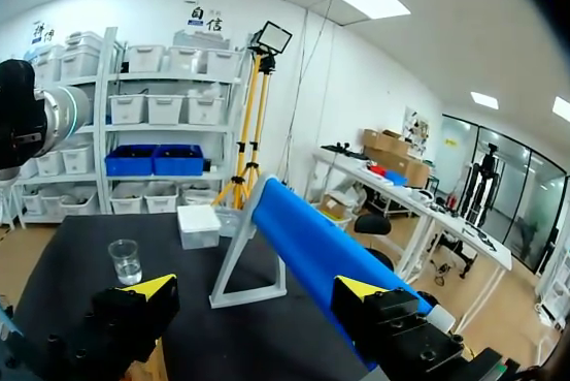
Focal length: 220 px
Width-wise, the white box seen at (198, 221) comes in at 0.11 m.
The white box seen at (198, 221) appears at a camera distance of 0.57 m.
